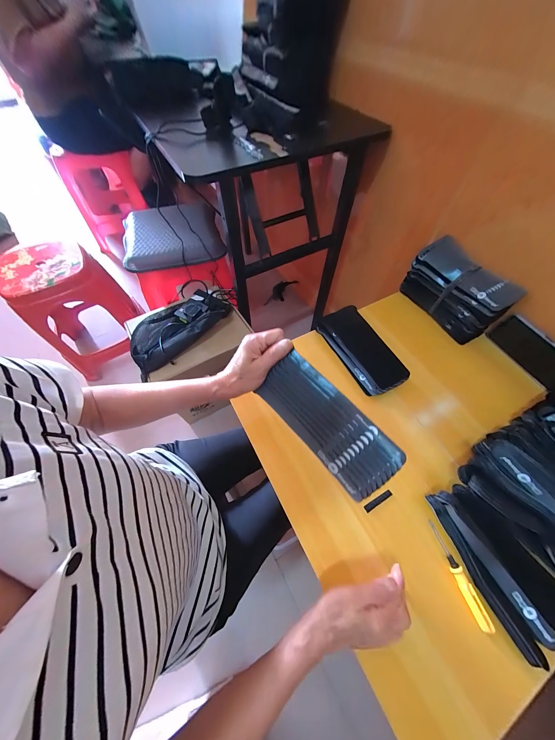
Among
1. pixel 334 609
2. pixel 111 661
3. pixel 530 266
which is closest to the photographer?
pixel 111 661

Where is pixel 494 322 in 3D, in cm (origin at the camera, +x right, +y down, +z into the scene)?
(48.8, -10.7, 52.6)

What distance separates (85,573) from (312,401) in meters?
0.246

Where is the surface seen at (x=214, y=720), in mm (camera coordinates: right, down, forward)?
(-62, 346, 230)

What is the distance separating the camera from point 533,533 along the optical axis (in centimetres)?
32.1

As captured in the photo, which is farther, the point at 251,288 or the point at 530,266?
the point at 251,288

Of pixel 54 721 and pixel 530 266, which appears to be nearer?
pixel 54 721

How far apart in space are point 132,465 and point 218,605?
28.8 cm

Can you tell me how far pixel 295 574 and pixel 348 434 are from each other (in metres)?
0.697

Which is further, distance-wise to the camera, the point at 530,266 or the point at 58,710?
the point at 530,266

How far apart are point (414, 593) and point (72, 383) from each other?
0.522 metres

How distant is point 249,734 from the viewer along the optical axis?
22.1cm

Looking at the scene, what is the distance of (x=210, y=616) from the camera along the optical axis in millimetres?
354

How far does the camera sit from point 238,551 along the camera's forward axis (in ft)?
1.387

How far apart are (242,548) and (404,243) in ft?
2.738

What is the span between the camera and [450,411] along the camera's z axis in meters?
0.456

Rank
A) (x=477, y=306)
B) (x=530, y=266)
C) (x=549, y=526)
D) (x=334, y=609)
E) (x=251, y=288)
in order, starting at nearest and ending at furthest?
(x=334, y=609) → (x=549, y=526) → (x=477, y=306) → (x=530, y=266) → (x=251, y=288)

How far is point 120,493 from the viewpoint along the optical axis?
22.5 centimetres

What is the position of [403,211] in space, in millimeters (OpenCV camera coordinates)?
(325, -409, 604)

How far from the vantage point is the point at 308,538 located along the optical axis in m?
0.362

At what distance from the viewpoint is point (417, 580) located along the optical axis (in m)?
0.331

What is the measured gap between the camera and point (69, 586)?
15.4 cm

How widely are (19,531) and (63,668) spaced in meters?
0.085
